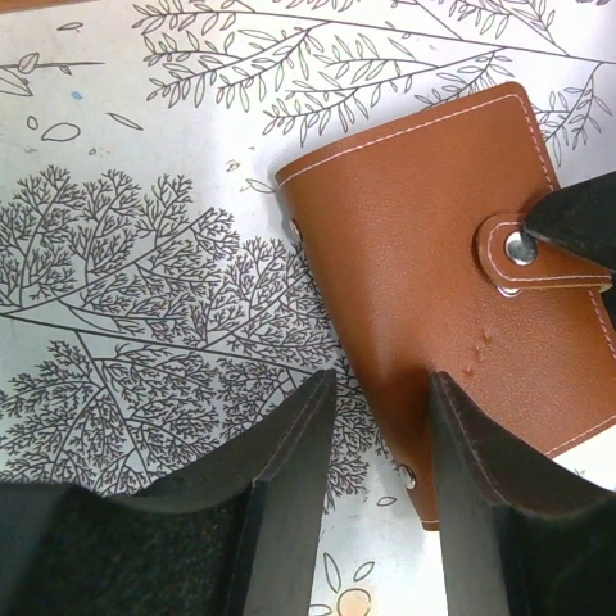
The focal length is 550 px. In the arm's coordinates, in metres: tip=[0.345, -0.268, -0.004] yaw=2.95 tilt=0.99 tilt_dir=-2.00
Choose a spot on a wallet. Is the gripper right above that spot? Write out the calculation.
Wallet: pixel (456, 298)
Going straight down, the gripper lands at: (380, 383)
Gap right in the image ~ 0.018 m
Gap up in the image ~ 0.023 m
Image right, in the arm's axes = (cos(yaw), sin(yaw)) = (cos(2.95), sin(2.95)) = (-0.982, 0.190)
Image up, in the arm's axes = (-sin(yaw), cos(yaw)) = (-0.190, -0.982)
Move = gap right * image right + gap up * image up = 0.018 * (-0.982, 0.190) + 0.023 * (-0.190, -0.982) = (-0.022, -0.019) m
Target = tip + move = (0.345, -0.268) + (-0.022, -0.019) = (0.323, -0.287) m
Length of the move = sqrt((-0.022)**2 + (-0.019)**2) = 0.029 m
Lined up (within 0.02 m)? 0.029 >= 0.02, so no
